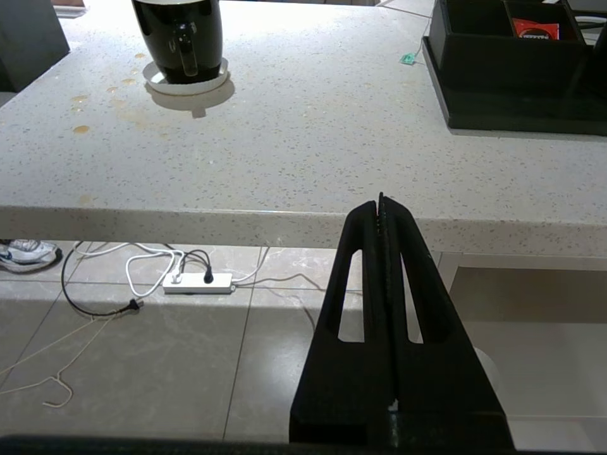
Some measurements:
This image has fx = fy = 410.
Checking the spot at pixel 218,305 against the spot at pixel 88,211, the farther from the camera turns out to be the spot at pixel 218,305.
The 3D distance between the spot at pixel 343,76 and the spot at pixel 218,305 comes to 0.96m.
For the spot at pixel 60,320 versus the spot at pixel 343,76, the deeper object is the spot at pixel 60,320.
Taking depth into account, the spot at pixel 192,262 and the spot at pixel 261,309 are 0.30m apart.
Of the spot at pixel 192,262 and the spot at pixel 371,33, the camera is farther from the spot at pixel 192,262.
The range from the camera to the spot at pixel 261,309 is 1.27m.
